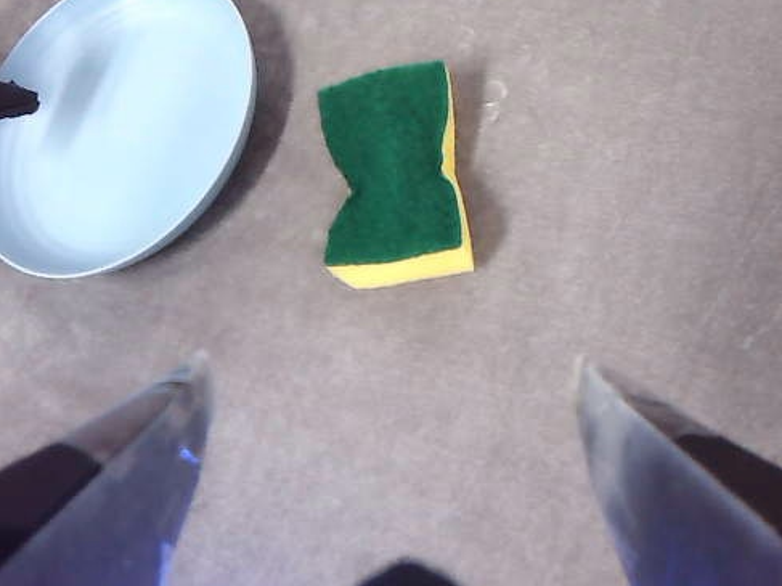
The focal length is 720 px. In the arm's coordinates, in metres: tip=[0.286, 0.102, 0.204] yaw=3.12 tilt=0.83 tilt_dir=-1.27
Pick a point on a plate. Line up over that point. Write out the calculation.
Plate: pixel (138, 66)
Going straight down, the gripper lands at: (541, 475)
Gap right in the picture: about -0.231 m
Gap up in the picture: about 0.246 m
Picture right, in the arm's axes = (cos(yaw), sin(yaw)) = (cos(3.12), sin(3.12)) = (-1.000, 0.022)
Picture up, in the arm's axes = (-sin(yaw), cos(yaw)) = (-0.022, -1.000)
Move = gap right * picture right + gap up * picture up = -0.231 * (-1.000, 0.022) + 0.246 * (-0.022, -1.000) = (0.226, -0.251) m
Target = tip + move = (0.286, 0.102) + (0.226, -0.251) = (0.512, -0.149) m
Length of the move = sqrt(0.226^2 + (-0.251)^2) = 0.338 m
Lined up already (within 0.02 m)? 0.338 >= 0.02, so no
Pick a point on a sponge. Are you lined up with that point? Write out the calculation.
Sponge: pixel (400, 230)
Going straight down, the gripper lands at: (541, 475)
Gap right in the picture: about -0.051 m
Gap up in the picture: about 0.103 m
Picture right, in the arm's axes = (cos(yaw), sin(yaw)) = (cos(3.12), sin(3.12)) = (-1.000, 0.022)
Picture up, in the arm's axes = (-sin(yaw), cos(yaw)) = (-0.022, -1.000)
Move = gap right * picture right + gap up * picture up = -0.051 * (-1.000, 0.022) + 0.103 * (-0.022, -1.000) = (0.049, -0.104) m
Target = tip + move = (0.286, 0.102) + (0.049, -0.104) = (0.335, -0.002) m
Length of the move = sqrt(0.049^2 + (-0.104)^2) = 0.115 m
Lined up (within 0.02 m)? 0.115 >= 0.02, so no
